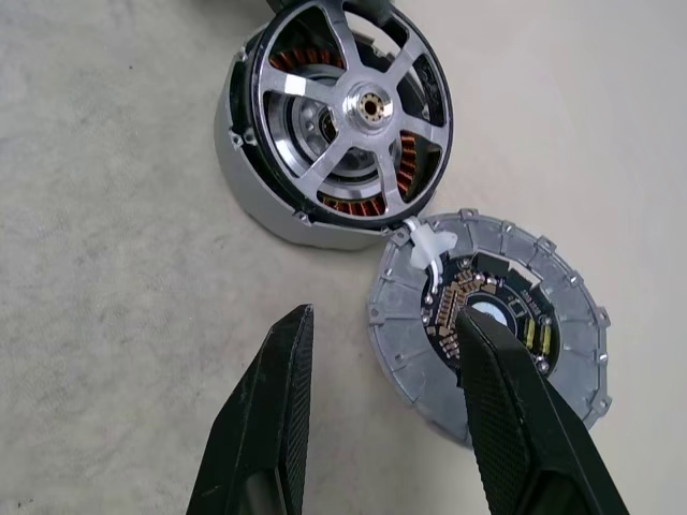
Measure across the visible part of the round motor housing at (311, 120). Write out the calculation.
Actual span ≈ 8.5 cm
Endpoints: (218, 107), (450, 140)
Apparent span = sqrt((450 - 218)^2 + (140 - 107)^2) = 234 px
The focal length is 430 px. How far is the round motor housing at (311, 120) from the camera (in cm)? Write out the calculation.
Depth = focal length * actual span / apparent span = 430 * 8.5 / 234 = 15.6 cm
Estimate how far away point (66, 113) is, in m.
0.145
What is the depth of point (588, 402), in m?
0.134
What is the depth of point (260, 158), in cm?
13.9
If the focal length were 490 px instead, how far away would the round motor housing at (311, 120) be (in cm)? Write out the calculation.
Depth = focal length * actual span / apparent span = 490 * 8.5 / 234 = 17.8 cm
